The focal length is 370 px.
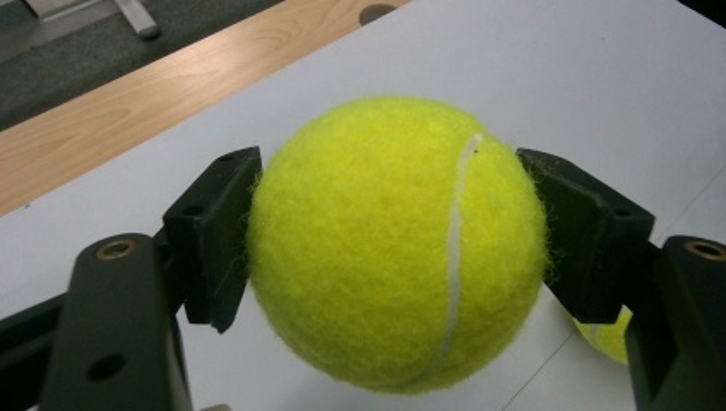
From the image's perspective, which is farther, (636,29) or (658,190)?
(636,29)

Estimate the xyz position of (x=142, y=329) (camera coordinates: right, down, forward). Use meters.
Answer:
(-0.033, 0.019, 0.055)

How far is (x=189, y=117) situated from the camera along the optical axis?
33.0 centimetres

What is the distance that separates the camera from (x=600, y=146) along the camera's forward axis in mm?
302

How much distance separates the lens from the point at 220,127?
0.975 ft

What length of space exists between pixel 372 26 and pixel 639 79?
252 millimetres

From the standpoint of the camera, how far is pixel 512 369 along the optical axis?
22.4cm

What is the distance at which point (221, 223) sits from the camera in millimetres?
79

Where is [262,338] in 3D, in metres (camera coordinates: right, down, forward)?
(-0.061, 0.081, 0.226)

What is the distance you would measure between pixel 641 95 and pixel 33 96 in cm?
155.7

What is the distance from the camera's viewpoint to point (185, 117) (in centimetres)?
33.0

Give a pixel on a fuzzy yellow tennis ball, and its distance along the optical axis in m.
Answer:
(398, 244), 0.053 m

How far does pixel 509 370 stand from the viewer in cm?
22.3

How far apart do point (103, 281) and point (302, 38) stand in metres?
0.364

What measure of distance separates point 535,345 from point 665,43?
0.339m

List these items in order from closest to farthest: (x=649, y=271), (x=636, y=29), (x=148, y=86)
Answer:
1. (x=649, y=271)
2. (x=148, y=86)
3. (x=636, y=29)

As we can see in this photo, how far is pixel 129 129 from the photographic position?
32.2 centimetres
